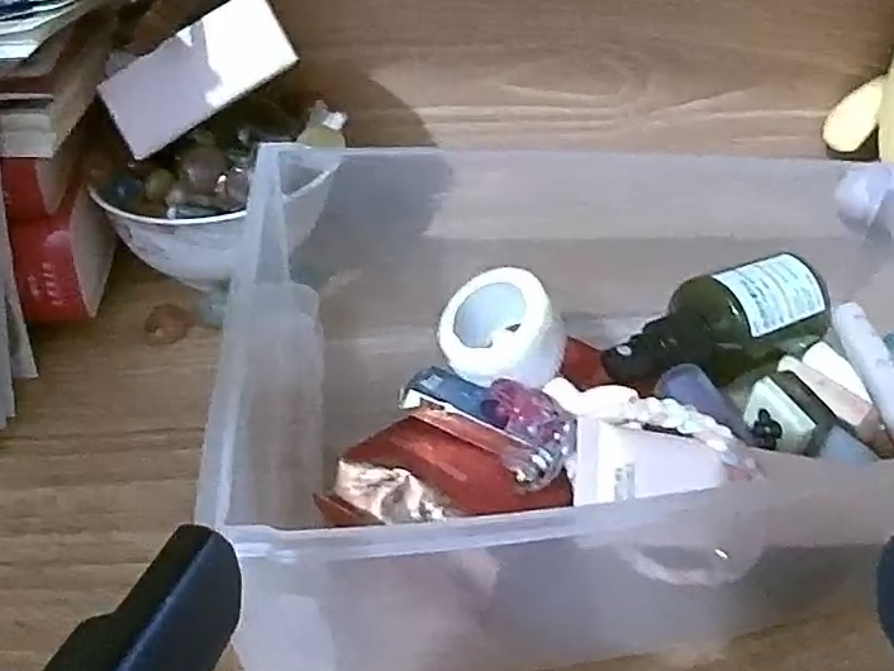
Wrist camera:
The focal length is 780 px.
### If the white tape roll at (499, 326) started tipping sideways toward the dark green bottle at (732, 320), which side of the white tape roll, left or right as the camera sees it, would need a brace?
Right.

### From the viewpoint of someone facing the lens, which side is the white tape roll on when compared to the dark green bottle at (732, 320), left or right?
Right.

